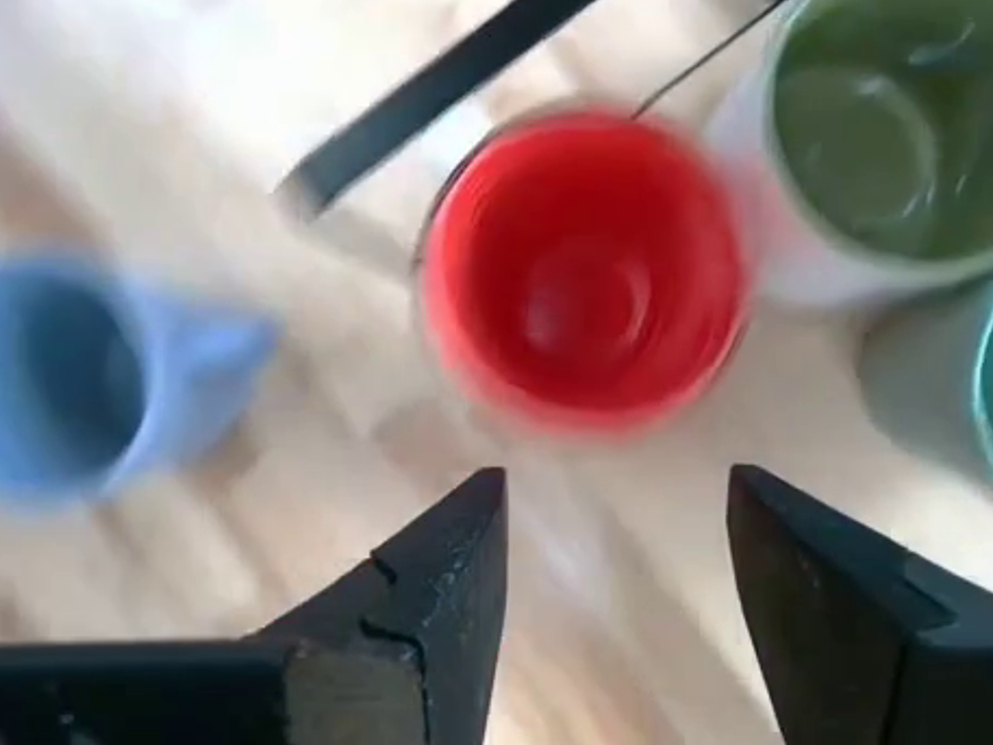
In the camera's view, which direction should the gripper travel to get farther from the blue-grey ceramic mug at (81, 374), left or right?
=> right
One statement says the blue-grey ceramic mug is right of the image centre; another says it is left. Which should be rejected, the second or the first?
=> the first
